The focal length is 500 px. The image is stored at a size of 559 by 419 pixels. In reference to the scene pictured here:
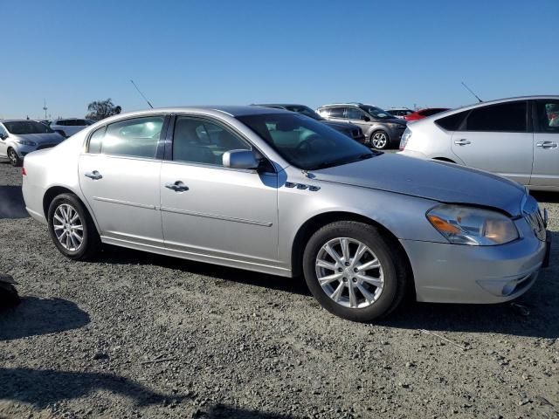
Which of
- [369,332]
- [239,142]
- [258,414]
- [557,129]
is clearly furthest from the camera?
[557,129]

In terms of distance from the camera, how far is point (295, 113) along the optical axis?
5000mm

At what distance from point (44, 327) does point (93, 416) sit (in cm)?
130

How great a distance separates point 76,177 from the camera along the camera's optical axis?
4922mm

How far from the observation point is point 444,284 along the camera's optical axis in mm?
3289

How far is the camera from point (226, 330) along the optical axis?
3514mm

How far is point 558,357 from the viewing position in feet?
9.85

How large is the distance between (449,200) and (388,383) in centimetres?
126

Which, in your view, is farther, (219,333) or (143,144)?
(143,144)

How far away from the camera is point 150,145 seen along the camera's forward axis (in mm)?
4527

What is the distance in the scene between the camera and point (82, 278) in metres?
4.62

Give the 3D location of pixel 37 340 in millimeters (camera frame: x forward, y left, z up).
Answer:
(3441, 1653, -894)

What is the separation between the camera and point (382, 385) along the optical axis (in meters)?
2.79

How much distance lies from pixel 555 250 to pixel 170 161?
3.75 m

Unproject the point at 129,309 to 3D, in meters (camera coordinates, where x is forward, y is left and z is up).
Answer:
(3.92, 1.17, -0.78)

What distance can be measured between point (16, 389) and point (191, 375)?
0.98 metres

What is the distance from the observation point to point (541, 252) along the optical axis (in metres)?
3.47

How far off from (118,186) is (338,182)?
213cm

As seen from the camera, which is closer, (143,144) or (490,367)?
(490,367)

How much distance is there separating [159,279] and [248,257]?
3.42ft

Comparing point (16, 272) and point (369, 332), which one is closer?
point (369, 332)

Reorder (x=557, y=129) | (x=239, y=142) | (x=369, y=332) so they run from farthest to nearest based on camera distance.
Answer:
(x=557, y=129)
(x=239, y=142)
(x=369, y=332)

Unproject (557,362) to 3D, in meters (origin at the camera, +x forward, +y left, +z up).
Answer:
(2.95, -1.63, -0.90)
